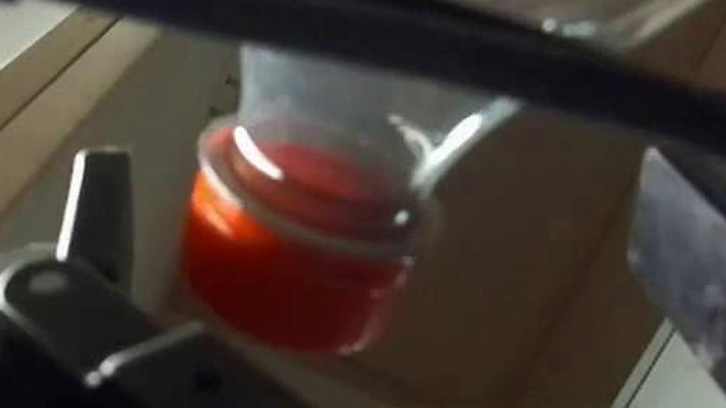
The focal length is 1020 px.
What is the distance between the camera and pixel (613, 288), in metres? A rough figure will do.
1.88 metres, roughly.
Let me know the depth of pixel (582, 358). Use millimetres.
About 1922 millimetres.
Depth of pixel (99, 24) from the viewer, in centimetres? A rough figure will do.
Depth: 39 centimetres.
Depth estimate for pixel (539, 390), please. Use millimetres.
It's roughly 2033 millimetres from the lens.
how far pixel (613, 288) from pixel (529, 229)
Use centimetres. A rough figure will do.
Close to 17 centimetres.
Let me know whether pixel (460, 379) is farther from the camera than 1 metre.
Yes.
